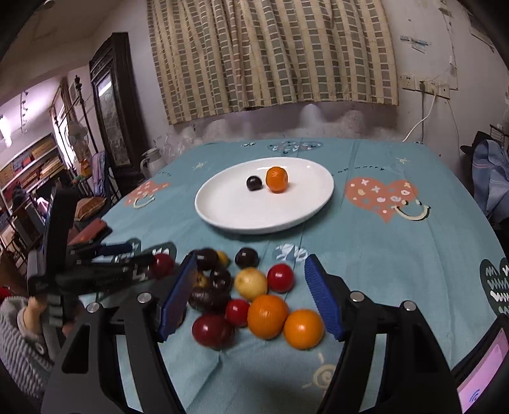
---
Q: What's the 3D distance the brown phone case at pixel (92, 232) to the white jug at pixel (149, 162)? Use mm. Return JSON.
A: {"value_mm": 759}
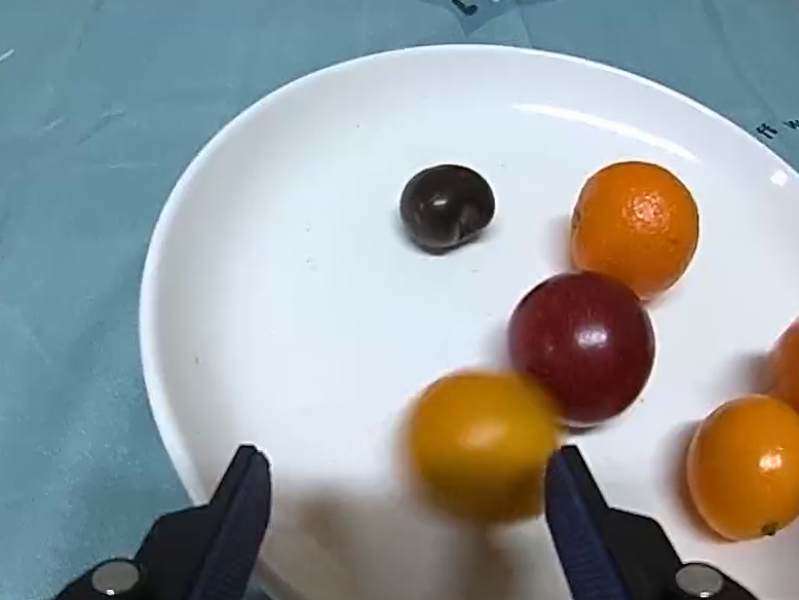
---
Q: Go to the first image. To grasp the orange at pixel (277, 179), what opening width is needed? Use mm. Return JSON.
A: {"value_mm": 41}
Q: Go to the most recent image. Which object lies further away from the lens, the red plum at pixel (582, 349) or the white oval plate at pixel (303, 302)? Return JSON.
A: {"value": "white oval plate"}
